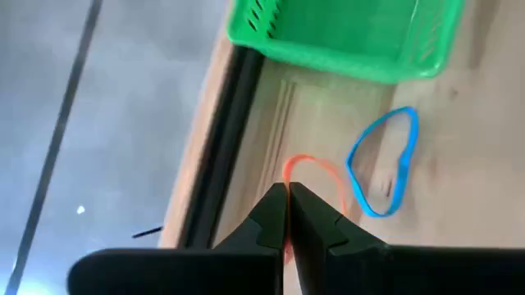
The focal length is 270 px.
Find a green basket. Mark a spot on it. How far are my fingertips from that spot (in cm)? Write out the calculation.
Where the fingertips would meet: pixel (288, 196), depth ≈ 11.0 cm
Green basket: pixel (344, 37), depth ≈ 18.7 cm
Forward = object depth − fingertip depth = 18.7 − 11.0 = 7.7 cm
Right of the fingertips ≈ 4.7 cm
Down from the fingertips ≈ -9.9 cm
Distance = √(forward² + right² + down²) = √(7.7² + 4.7² + (-9.9)²) = 13.4 cm
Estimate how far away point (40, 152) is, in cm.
139.8
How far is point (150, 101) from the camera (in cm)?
122.6
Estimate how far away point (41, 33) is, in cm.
148.5
